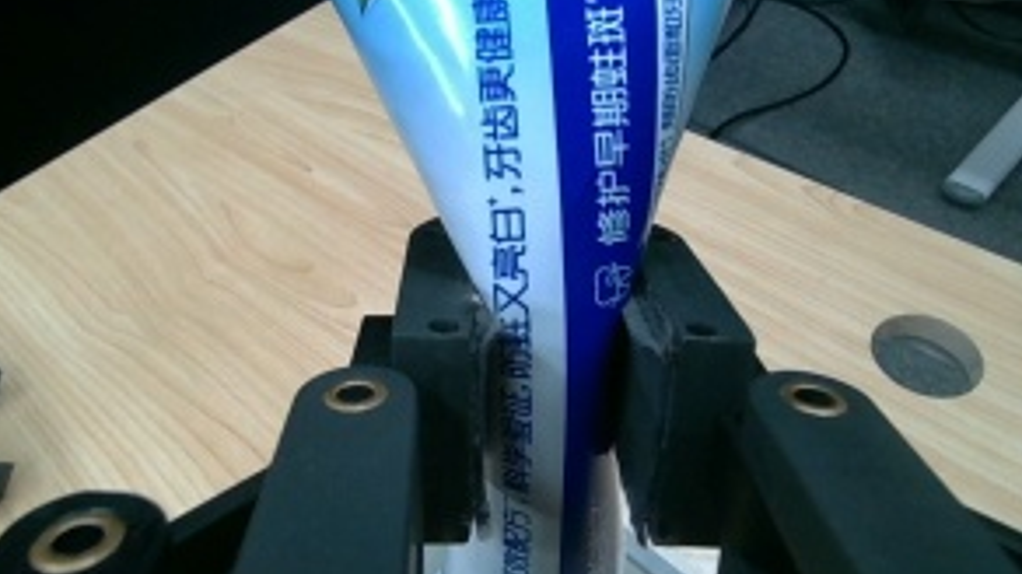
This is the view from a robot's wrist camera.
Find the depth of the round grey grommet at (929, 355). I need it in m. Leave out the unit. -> 0.380
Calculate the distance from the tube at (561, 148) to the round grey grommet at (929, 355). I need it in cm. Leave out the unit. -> 37.7
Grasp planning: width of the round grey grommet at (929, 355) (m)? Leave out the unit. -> 0.050
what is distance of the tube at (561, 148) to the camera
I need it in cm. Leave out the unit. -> 7.8
